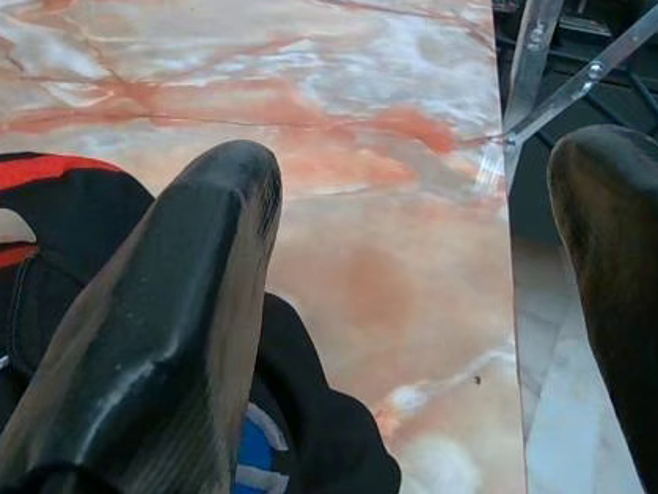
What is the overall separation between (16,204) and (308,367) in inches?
4.69

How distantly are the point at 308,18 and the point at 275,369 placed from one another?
394 millimetres

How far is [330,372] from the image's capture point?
0.243m

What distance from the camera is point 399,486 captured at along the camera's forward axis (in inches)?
8.11

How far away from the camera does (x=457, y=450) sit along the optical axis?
0.732ft

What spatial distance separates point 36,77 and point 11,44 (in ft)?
0.189

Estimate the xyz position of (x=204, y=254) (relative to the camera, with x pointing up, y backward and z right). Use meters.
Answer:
(-0.001, -0.065, -0.012)

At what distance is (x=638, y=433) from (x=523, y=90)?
434 mm

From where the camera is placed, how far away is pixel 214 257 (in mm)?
65

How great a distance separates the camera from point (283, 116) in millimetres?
388

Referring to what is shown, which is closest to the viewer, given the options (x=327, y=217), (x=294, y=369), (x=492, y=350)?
(x=294, y=369)

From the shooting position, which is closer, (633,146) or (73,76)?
(633,146)

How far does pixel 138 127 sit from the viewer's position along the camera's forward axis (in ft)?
1.175

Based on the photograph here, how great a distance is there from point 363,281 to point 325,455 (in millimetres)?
98

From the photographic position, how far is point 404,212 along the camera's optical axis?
32.5 centimetres

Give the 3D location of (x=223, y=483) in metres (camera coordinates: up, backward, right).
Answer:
(-0.026, -0.073, -0.011)

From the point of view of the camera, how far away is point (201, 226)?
0.223ft

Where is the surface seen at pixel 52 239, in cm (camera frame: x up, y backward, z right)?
(0.3, -21.8, -9.3)

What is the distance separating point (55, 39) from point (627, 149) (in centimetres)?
44.2

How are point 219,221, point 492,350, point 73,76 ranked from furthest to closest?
point 73,76
point 492,350
point 219,221

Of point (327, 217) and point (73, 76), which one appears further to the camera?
point (73, 76)

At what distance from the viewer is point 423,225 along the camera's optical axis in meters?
0.320

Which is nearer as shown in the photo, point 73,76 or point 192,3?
point 73,76
